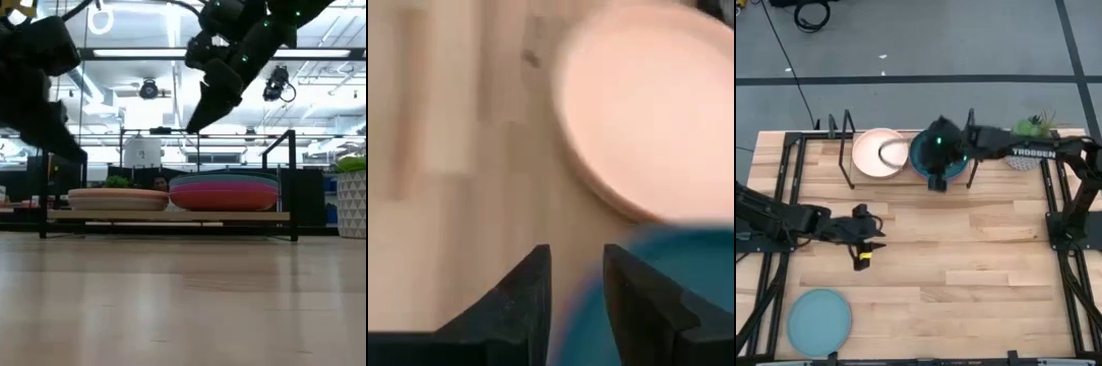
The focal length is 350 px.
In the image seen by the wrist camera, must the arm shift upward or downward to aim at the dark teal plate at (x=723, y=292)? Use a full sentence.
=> To point right at the dark teal plate at (x=723, y=292), the image-frame shift for the gripper is down.
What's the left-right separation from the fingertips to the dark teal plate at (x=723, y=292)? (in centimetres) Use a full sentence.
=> For the fingers to line up with the dark teal plate at (x=723, y=292), the hand should shift 9.6cm right.
